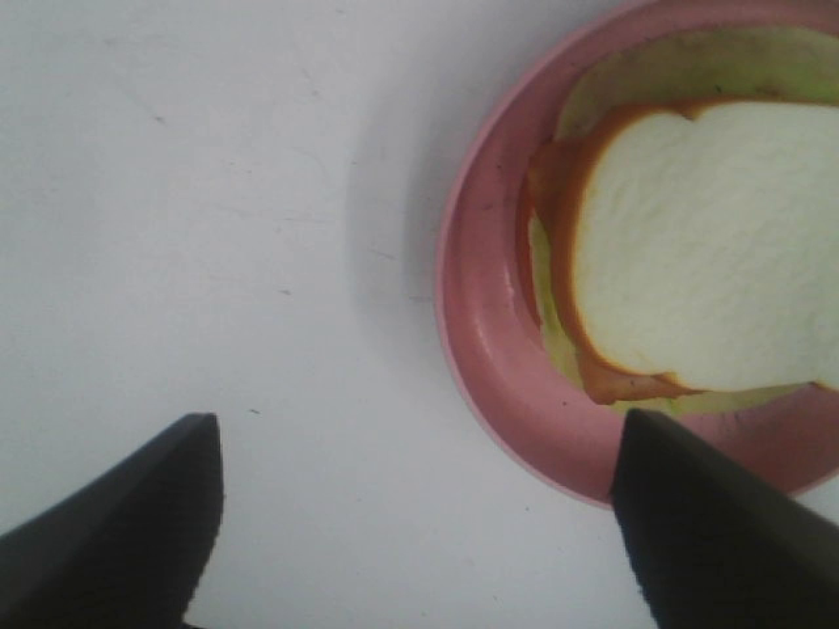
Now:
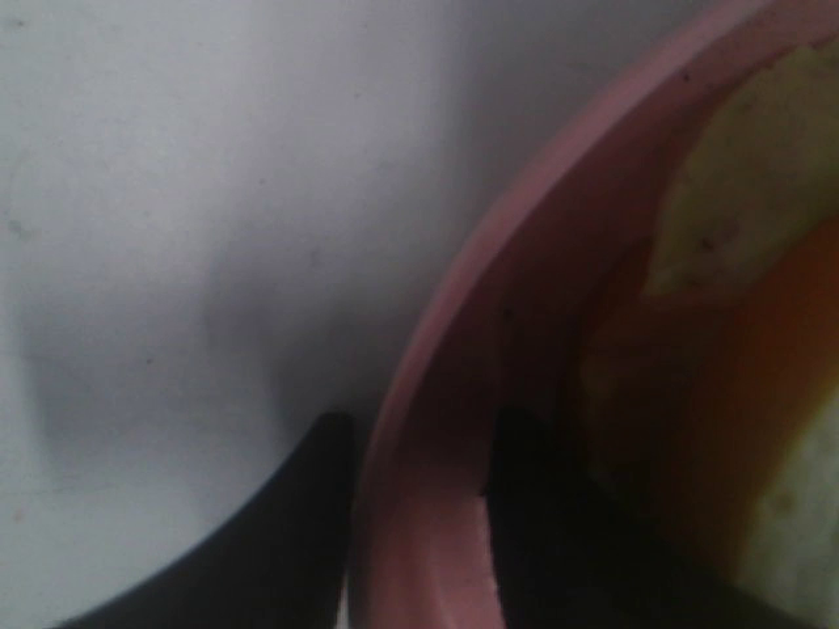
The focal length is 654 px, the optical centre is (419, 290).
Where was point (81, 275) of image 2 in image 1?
[342, 135]
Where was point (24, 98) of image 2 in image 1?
[339, 59]
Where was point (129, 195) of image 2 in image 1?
[369, 104]
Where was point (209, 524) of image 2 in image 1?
[366, 265]
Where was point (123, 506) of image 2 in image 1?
[332, 247]
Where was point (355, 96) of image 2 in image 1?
[467, 77]
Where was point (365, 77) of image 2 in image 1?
[472, 70]
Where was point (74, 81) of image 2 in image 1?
[360, 55]
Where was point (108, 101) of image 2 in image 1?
[371, 65]
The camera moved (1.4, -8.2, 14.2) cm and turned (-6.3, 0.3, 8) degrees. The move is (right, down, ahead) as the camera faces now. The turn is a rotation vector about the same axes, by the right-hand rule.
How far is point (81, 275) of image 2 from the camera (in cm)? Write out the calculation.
In image 1: (342, 135)
Lens distortion: small
Without the rotation = (342, 135) rotated by (6.3, -0.3, -8) degrees = (309, 70)
Shift in x = 309 − 81 = 228 px
Pixels from centre = 309 − 419 = -110 px
Depth = (focal length × move right − pixels from centre × move ahead) / shift = (654 × 1.4 − (-110) × 14.2) / 228 = (915.6 − (-1562)) / 228 = 2477.6 / 228 = 10.9 cm
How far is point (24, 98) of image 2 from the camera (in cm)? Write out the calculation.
In image 1: (339, 59)
Lens distortion: small
Without the rotation = (339, 59) rotated by (6.3, -0.3, -8) degrees = (294, -11)
Shift in x = 294 − 24 = 270 px
Pixels from centre = 294 − 419 = -125 px
Depth = (focal length × move right − pixels from centre × move ahead) / shift = (654 × 1.4 − (-125) × 14.2) / 270 = (915.6 − (-1775)) / 270 = 2690.6 / 270 = 10.0 cm
